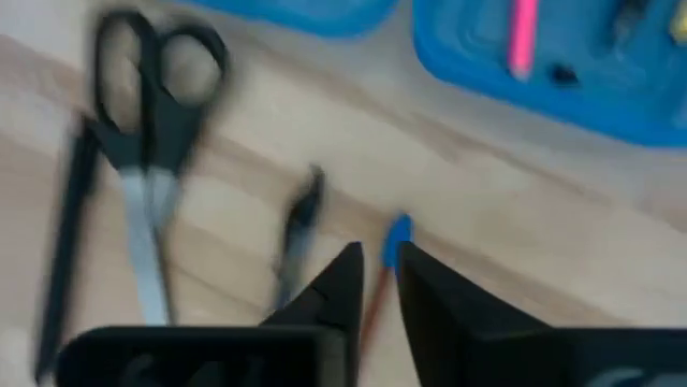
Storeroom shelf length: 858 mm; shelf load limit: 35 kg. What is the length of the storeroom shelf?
The storeroom shelf is 858 mm long.
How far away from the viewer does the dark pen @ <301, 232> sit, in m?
0.159 meters
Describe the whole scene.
A dark gripper reaches over a pale wooden surface where black-handled scissors and several slim items are lying. One slim reddish item with a blue tip sits between the gripper's fingers. Blue plastic trays are at the top, and the one on the right holds a pink stick-like item and a few other small things.
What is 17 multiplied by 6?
102
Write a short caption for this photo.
Gripper above stationery on a wooden surface
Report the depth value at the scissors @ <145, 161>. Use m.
0.155 meters
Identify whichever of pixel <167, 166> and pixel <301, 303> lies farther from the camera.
pixel <167, 166>
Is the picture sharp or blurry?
Blurry
